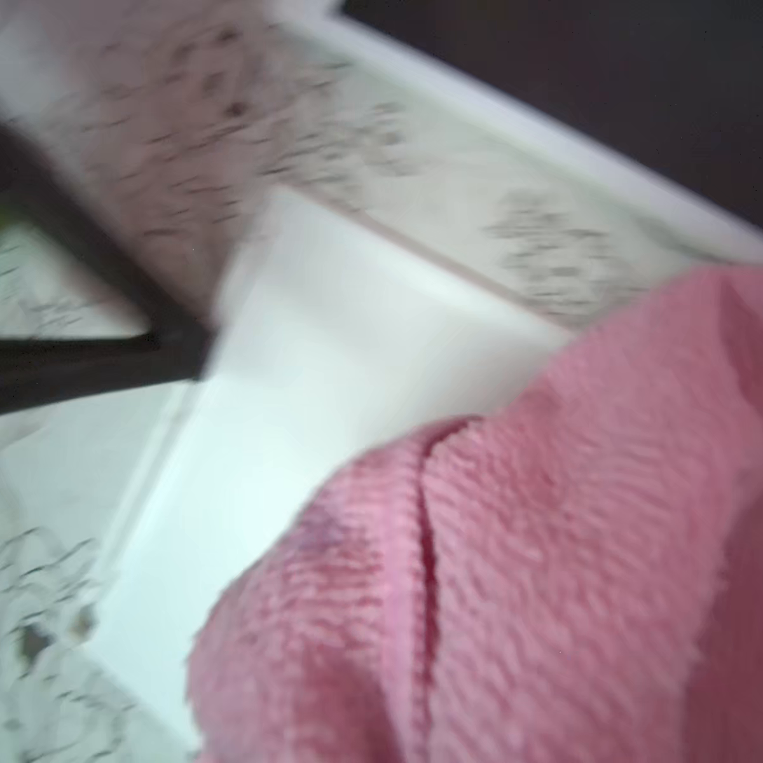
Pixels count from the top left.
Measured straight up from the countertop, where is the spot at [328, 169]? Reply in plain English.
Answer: It's 0 cm up.
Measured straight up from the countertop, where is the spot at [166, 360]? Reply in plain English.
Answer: Its height is 2 cm.
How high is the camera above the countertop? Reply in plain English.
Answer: The camera is at 12 cm.
